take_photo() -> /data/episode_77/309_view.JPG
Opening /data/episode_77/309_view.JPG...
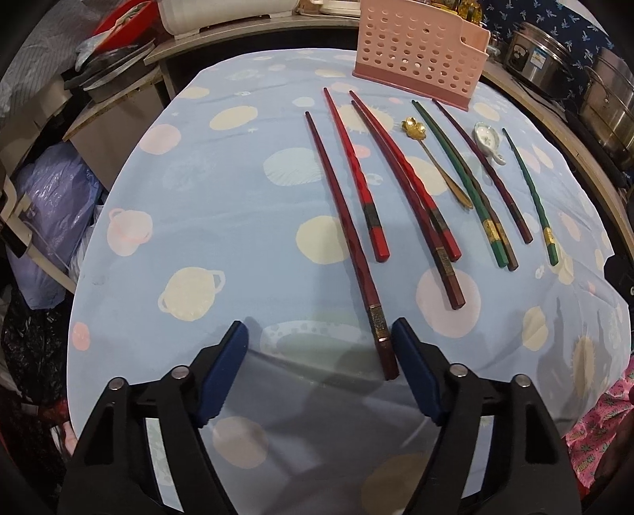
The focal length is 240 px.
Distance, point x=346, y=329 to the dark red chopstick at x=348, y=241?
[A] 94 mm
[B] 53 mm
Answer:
B
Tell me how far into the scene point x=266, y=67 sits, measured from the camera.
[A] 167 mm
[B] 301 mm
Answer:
B
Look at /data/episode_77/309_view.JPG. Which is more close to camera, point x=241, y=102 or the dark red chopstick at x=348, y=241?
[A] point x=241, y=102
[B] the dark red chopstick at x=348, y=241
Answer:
B
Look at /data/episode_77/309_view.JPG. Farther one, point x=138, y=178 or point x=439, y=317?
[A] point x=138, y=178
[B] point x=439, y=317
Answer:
A
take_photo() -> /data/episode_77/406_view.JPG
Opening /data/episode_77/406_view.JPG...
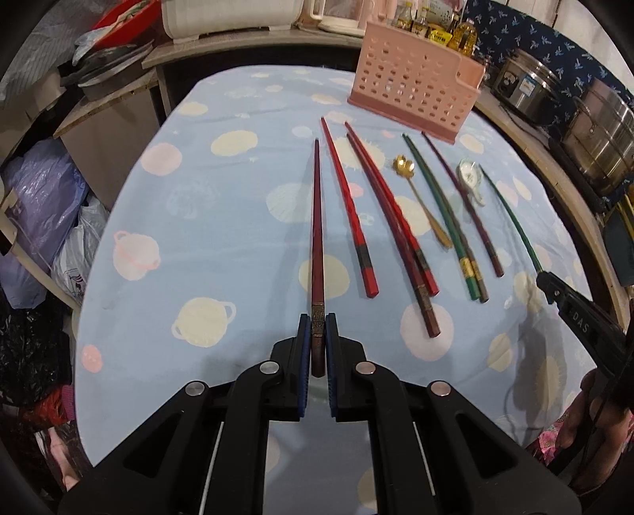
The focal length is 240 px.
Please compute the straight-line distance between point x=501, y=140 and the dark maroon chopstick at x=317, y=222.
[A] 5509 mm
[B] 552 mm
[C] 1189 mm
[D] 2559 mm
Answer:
B
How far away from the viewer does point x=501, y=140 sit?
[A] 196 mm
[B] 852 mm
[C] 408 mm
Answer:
C
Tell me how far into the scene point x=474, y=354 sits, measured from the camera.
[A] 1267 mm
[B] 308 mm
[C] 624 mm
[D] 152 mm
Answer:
D
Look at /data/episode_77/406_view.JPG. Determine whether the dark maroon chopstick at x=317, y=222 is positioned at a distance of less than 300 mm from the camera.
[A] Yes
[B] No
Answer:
A
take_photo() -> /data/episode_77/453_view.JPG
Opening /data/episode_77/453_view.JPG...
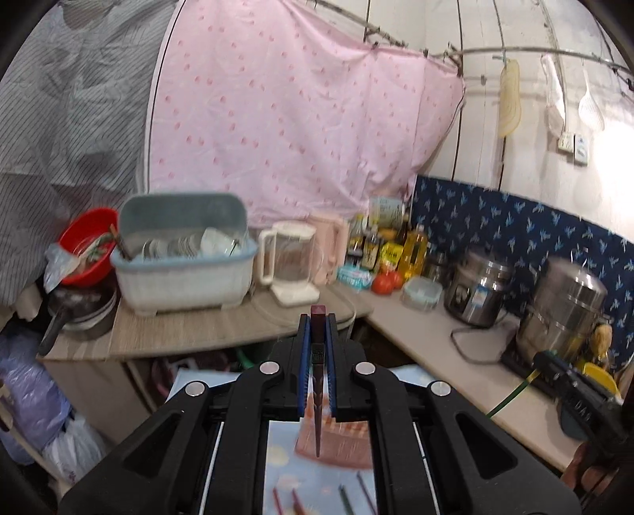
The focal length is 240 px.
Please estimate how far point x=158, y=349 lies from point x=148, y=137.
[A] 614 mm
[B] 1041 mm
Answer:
A
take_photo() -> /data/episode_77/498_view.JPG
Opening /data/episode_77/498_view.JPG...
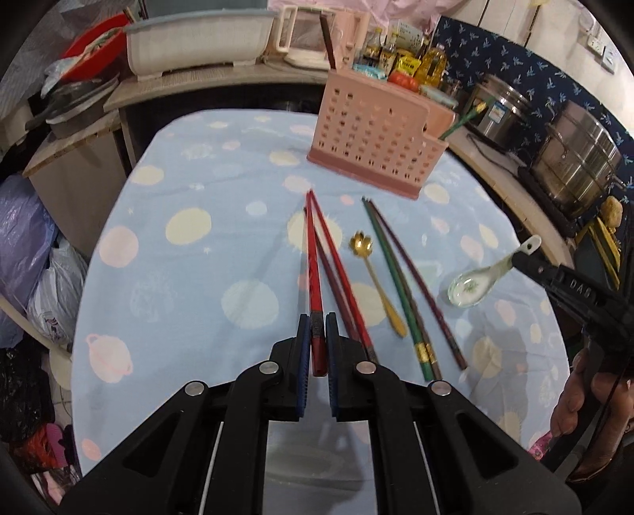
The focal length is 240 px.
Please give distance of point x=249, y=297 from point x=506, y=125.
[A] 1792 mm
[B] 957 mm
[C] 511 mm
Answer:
B
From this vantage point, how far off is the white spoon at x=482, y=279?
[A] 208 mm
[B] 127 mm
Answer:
A
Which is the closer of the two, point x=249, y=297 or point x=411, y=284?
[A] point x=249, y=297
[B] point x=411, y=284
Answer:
A
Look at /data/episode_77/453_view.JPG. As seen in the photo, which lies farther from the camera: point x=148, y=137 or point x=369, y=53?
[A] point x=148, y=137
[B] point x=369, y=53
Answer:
B
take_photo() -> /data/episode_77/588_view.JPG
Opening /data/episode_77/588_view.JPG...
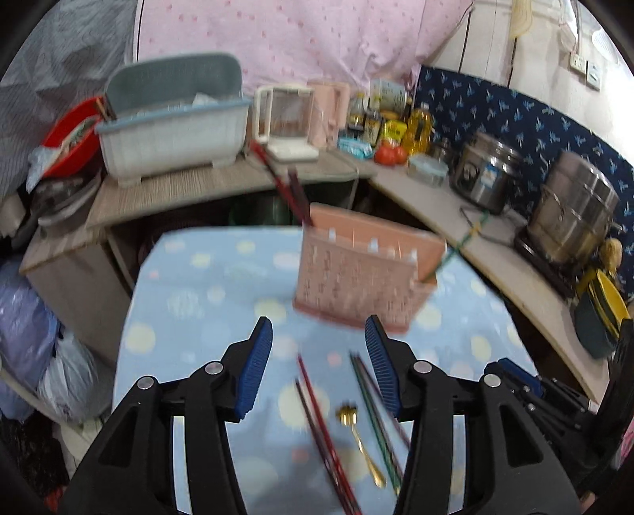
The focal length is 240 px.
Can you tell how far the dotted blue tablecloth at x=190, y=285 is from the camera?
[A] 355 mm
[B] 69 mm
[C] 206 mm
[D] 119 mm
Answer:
A
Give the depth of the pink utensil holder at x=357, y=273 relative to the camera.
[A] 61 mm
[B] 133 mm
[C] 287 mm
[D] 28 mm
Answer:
C
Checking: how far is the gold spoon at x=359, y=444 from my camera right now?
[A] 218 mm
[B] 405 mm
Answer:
A
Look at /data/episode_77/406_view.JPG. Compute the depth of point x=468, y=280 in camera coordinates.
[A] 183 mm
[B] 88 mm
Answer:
A
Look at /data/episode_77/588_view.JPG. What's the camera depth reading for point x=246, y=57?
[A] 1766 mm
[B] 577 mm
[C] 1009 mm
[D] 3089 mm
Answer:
B
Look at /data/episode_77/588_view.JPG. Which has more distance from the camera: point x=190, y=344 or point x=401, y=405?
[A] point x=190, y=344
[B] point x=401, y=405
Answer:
A
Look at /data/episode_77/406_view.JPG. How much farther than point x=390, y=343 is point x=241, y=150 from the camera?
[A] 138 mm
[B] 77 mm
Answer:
B
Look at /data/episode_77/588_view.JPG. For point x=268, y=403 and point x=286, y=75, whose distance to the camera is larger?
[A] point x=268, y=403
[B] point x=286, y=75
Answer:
B
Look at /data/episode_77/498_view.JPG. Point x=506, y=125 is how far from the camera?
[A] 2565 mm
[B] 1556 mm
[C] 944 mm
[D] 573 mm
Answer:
D
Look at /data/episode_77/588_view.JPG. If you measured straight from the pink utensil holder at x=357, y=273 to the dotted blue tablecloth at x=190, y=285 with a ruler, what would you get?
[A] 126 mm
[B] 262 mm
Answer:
B
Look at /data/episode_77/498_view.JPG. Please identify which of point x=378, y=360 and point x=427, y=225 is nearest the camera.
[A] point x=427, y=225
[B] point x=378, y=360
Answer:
B
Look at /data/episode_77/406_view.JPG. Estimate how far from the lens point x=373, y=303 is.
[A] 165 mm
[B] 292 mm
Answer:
A
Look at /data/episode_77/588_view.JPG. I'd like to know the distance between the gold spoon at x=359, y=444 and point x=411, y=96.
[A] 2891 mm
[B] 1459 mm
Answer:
B
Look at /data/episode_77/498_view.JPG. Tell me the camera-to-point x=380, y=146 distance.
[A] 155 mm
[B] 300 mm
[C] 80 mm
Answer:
B
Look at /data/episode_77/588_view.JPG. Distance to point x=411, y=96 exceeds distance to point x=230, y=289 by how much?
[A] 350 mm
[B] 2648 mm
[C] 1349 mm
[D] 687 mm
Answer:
D
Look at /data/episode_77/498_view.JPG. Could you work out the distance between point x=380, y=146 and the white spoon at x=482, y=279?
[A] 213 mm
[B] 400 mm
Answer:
A
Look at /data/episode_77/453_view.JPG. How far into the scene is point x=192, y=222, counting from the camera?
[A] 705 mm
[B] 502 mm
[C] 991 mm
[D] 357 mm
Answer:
A
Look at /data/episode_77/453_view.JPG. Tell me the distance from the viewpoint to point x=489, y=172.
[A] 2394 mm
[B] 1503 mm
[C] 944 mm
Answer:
C
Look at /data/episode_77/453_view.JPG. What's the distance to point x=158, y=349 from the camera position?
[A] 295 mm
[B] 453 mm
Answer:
B
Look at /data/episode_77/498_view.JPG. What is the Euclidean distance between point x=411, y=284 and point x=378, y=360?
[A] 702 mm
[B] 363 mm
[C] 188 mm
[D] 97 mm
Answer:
D
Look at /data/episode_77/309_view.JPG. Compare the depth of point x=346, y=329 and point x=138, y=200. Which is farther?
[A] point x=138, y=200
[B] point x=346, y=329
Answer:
A
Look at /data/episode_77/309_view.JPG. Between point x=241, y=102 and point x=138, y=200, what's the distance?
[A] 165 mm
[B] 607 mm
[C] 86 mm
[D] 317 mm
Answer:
A
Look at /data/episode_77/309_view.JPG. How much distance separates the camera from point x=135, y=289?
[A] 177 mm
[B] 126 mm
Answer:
B
